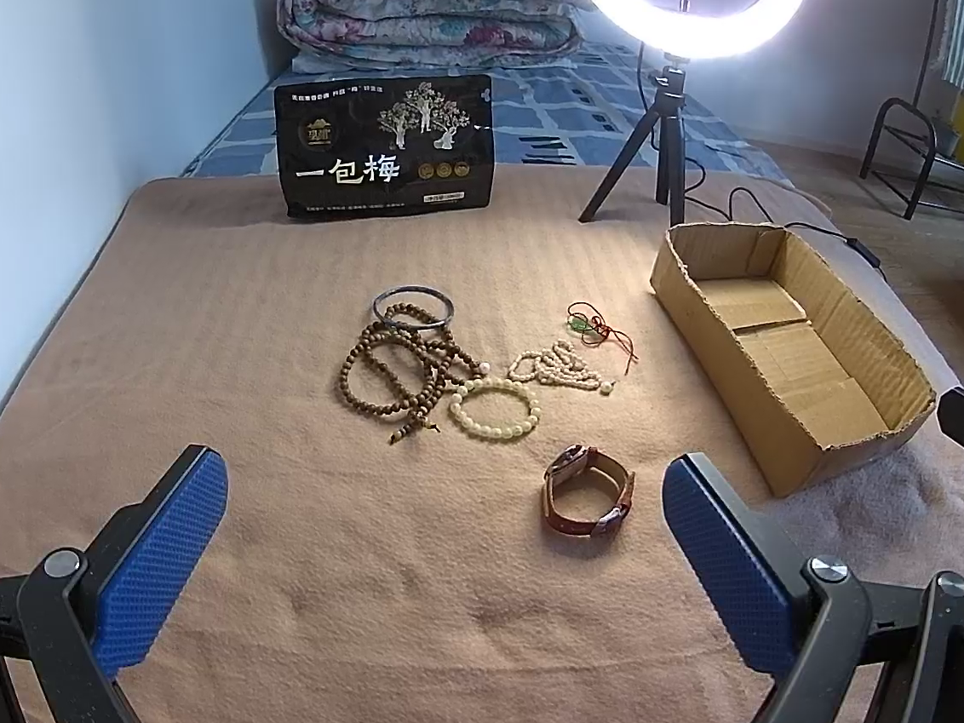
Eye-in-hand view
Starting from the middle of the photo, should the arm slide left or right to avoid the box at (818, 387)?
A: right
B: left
B
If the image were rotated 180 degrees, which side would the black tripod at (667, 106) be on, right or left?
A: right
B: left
B
